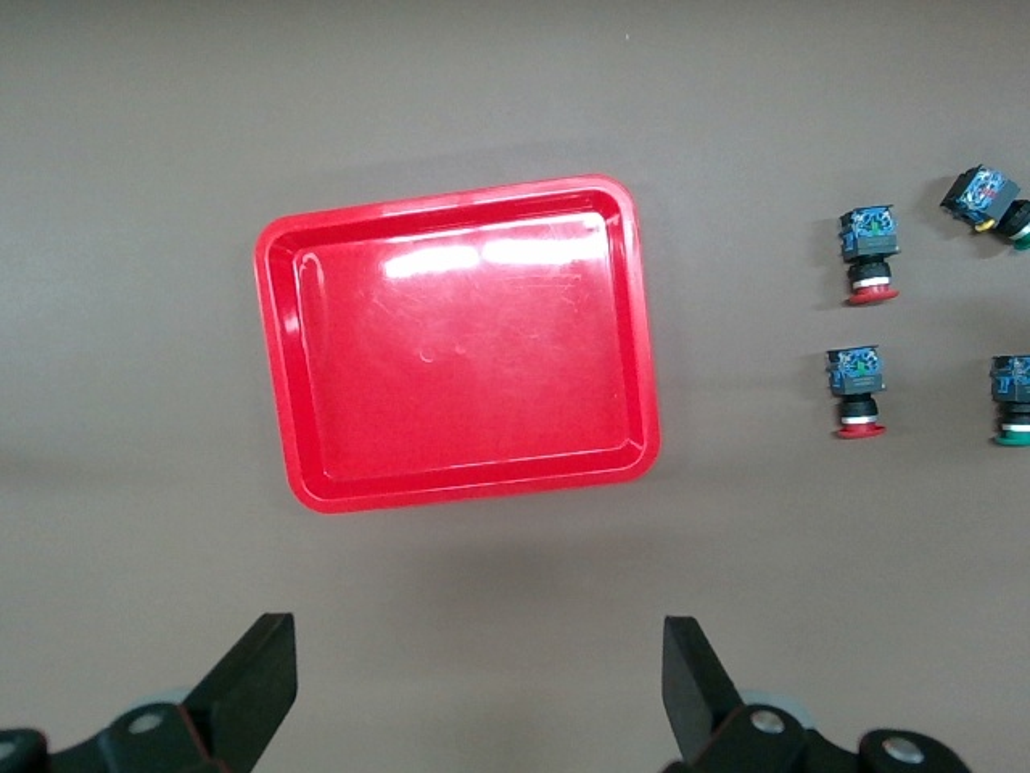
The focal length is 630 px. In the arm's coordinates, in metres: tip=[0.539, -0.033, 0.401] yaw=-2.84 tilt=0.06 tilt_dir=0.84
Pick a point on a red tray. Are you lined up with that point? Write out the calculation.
Red tray: pixel (459, 493)
Spot straight below the gripper: (533, 407)
Error right in the image ≈ -0.065 m
Error up in the image ≈ -0.071 m
Image right, in the arm's axes = (cos(yaw), sin(yaw)) = (cos(-2.84), sin(-2.84)) = (-0.955, -0.297)
Image up, in the arm's axes = (-sin(yaw), cos(yaw)) = (0.297, -0.955)
Move = error right × image right + error up × image up = -0.065 × (-0.955, -0.297) + (-0.071) × (0.297, -0.955) = (0.041, 0.087) m
Target = tip + move = (0.539, -0.033) + (0.041, 0.087) = (0.580, 0.054) m
Distance to move = √(0.041² + 0.087²) = 0.096 m
Lined up (within 0.02 m)? 0.096 ≥ 0.02, so no
